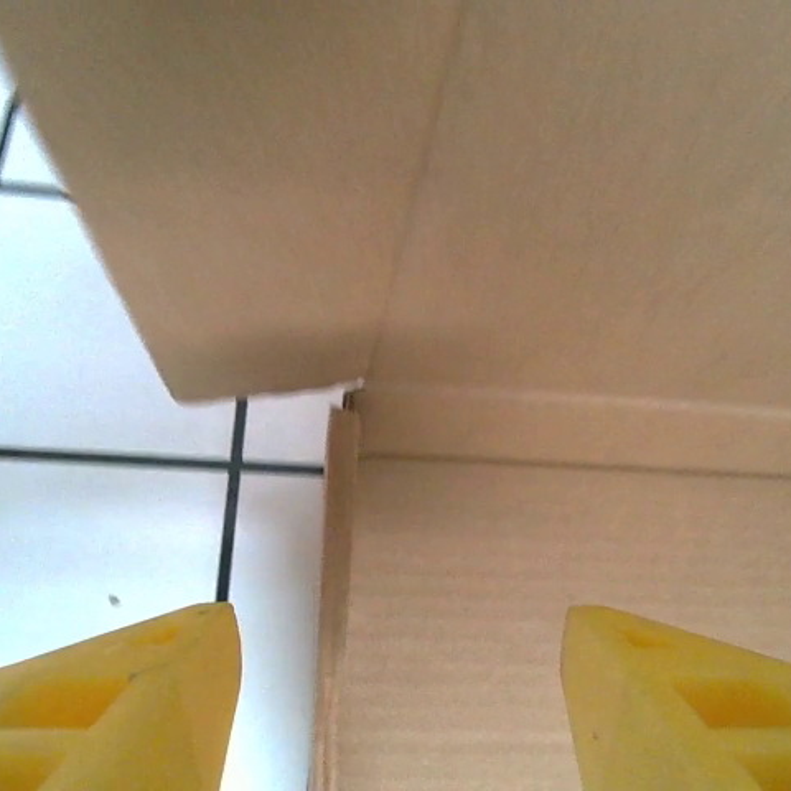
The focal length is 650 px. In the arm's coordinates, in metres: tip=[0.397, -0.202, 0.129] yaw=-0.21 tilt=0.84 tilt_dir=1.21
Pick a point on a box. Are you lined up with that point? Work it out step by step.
Box: pixel (597, 243)
Going straight down, the gripper lands at: (338, 644)
Error right in the picture ≈ 0.034 m
Error up in the picture ≈ 0.065 m
Picture right, in the arm's axes = (cos(yaw), sin(yaw)) = (cos(-0.21), sin(-0.21)) = (0.978, -0.208)
Picture up, in the arm's axes = (-sin(yaw), cos(yaw)) = (0.208, 0.978)
Move = error right * picture right + error up * picture up = 0.034 * (0.978, -0.208) + 0.065 * (0.208, 0.978) = (0.047, 0.056) m
Target = tip + move = (0.397, -0.202) + (0.047, 0.056) = (0.444, -0.146) m
Length of the move = sqrt(0.047^2 + 0.056^2) = 0.073 m
Lined up (within 0.02 m)? 0.073 >= 0.02, so no
